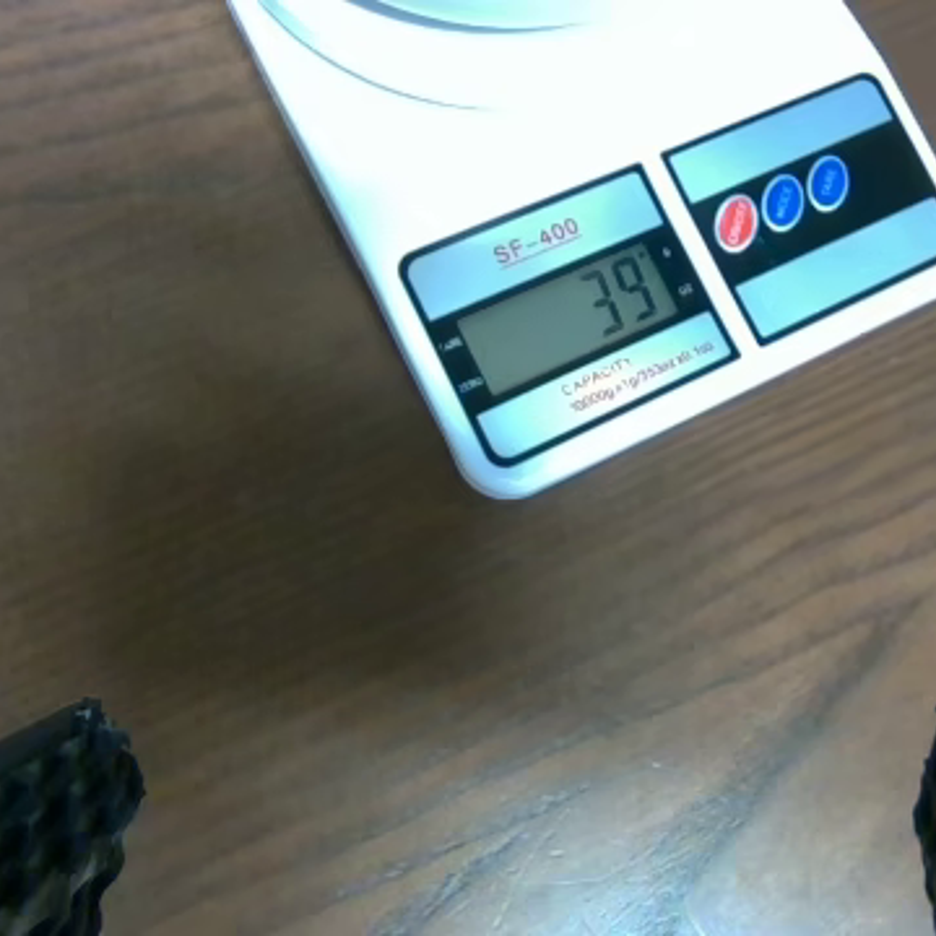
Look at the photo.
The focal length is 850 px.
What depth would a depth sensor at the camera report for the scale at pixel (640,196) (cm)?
20.9 cm

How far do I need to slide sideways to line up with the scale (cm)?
2.7 cm right

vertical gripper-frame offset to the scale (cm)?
4.1 cm up

